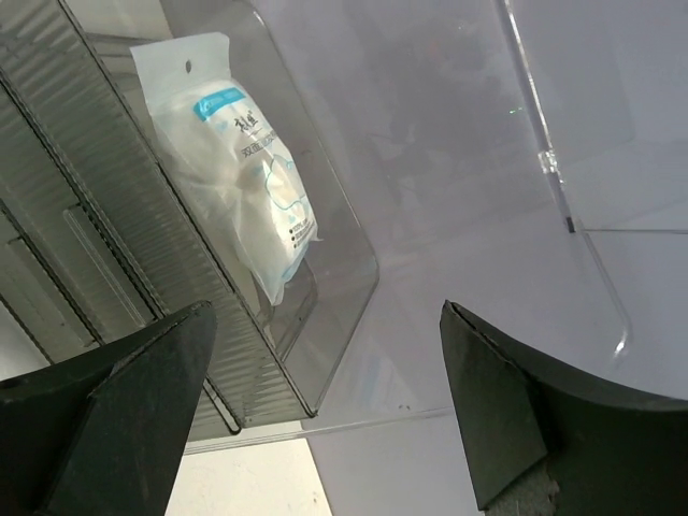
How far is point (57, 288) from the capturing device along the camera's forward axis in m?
0.236

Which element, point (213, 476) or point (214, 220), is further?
point (213, 476)

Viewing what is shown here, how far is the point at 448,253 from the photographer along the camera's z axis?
348mm

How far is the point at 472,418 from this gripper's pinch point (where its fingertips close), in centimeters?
6.0

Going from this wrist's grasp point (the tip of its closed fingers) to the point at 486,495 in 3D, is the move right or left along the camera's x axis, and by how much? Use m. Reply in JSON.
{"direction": "right", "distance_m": 0.042}

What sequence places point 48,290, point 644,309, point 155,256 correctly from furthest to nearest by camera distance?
1. point 644,309
2. point 48,290
3. point 155,256

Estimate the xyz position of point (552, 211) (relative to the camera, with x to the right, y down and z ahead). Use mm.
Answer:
(152, -39, 306)

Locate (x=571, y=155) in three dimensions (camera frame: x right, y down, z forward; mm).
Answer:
(157, -76, 289)

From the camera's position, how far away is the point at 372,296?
37.8 cm

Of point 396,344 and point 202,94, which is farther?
point 396,344

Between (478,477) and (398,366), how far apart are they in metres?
0.318

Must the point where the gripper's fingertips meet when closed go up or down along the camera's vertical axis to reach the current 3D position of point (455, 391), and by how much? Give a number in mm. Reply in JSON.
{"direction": "down", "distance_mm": 24}

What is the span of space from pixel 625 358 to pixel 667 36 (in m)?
0.243

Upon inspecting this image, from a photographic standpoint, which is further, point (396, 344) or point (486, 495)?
point (396, 344)

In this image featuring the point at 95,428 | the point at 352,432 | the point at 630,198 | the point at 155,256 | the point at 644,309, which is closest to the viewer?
the point at 95,428

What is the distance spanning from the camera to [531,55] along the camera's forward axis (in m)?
0.272

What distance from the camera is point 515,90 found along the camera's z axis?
0.279 metres

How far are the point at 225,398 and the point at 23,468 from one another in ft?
0.613

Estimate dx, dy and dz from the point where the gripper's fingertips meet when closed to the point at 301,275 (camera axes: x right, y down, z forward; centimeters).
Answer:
(-3.1, -0.7, 21.9)

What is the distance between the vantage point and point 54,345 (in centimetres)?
26.2

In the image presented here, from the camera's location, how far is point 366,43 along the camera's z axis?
29.4 cm

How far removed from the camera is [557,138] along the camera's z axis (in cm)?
28.6

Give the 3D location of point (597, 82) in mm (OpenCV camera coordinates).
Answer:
(164, -118, 270)

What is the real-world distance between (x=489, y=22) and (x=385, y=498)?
462 mm

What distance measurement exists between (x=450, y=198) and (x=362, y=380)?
22.2 centimetres

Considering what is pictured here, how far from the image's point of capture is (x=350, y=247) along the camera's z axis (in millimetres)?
365

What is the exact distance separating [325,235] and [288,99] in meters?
0.114
